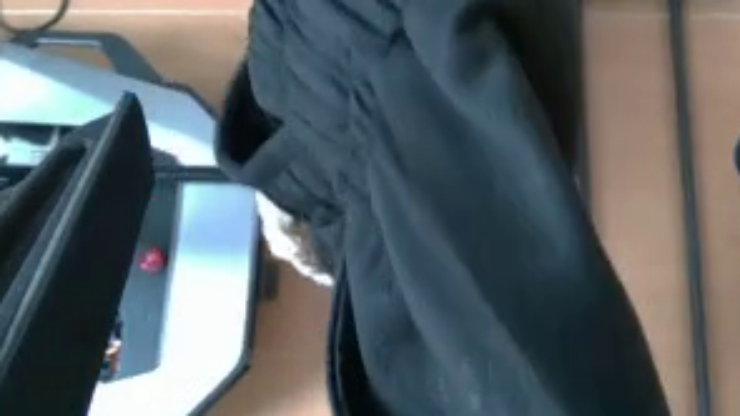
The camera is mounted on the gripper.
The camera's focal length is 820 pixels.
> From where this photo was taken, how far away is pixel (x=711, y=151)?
128.3 cm
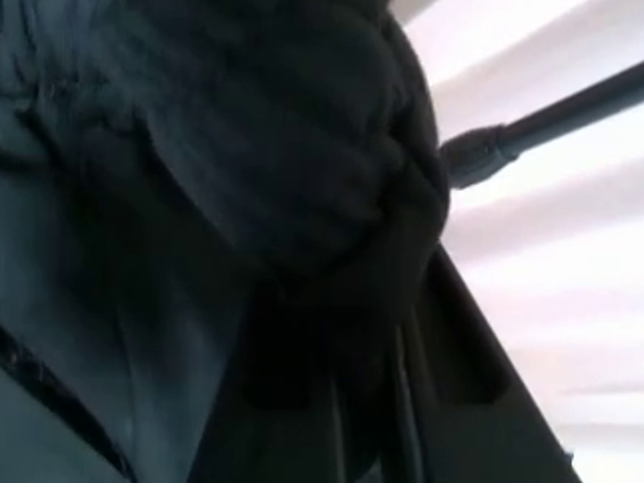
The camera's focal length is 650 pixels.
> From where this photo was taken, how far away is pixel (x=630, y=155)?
85.6 cm
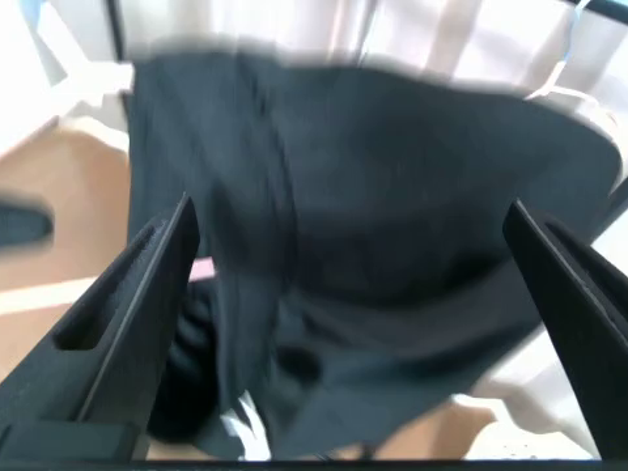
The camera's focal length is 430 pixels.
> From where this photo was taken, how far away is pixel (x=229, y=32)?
97.5 cm
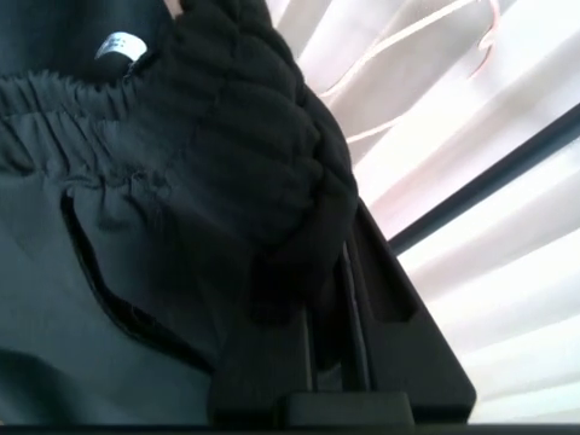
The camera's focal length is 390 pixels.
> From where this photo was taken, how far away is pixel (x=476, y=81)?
67.0 cm
